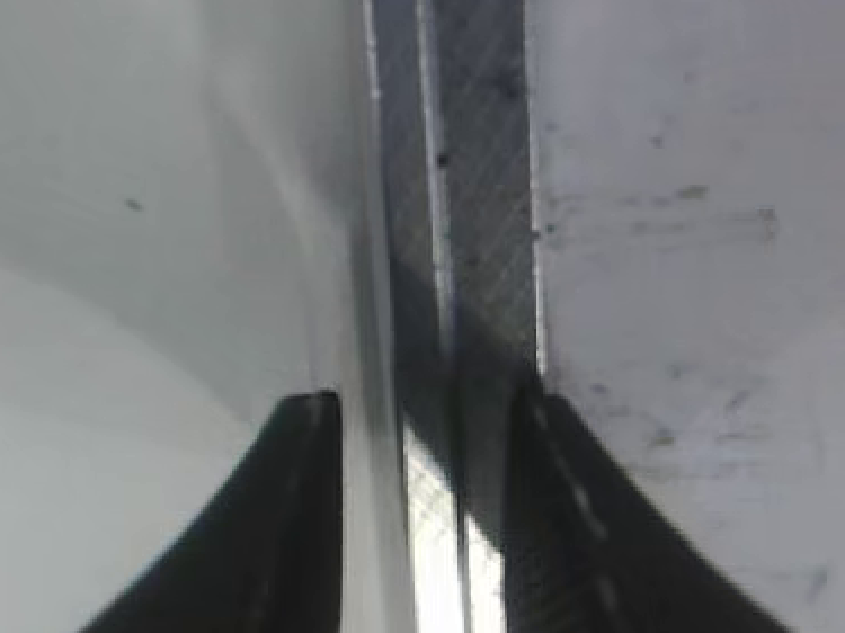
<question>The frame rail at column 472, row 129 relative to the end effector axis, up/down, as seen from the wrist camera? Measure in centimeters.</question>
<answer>A correction of 4 centimetres up.</answer>
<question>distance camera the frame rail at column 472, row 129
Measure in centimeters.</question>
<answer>I'd say 11 centimetres.</answer>
